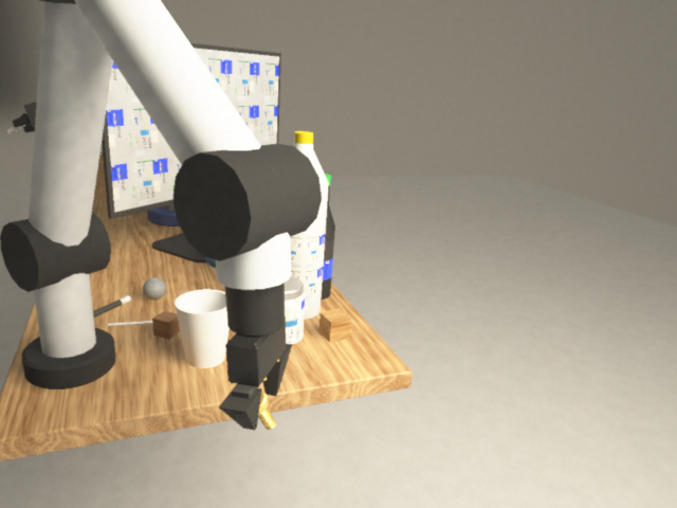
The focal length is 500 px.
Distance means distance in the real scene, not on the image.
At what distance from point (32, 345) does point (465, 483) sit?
1308mm

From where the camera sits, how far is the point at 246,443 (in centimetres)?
162.4

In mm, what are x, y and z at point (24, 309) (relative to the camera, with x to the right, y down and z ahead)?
(-1468, 260, 2351)

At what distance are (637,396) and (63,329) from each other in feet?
7.05

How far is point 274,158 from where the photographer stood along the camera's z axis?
41.1 cm

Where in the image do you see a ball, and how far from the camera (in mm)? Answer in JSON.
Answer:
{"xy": [153, 288], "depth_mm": 879}

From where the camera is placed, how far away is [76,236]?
23.76 inches

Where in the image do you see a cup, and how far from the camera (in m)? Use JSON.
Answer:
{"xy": [203, 327], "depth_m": 0.680}

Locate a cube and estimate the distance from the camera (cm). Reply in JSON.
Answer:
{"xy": [165, 325], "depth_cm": 77.2}

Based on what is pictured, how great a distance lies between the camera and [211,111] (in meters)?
0.41

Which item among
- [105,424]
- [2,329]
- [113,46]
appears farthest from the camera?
[2,329]

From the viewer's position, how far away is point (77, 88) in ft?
1.65

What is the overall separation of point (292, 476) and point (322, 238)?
96.4cm

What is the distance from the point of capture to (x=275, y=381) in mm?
511

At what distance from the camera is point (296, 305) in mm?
760

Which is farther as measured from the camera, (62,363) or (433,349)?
(433,349)

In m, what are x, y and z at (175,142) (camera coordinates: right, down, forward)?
(-0.135, -0.092, 0.417)

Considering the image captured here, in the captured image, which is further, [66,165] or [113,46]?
[66,165]

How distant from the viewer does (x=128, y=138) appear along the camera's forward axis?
93.6 cm

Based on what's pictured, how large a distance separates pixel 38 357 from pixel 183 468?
3.291 ft
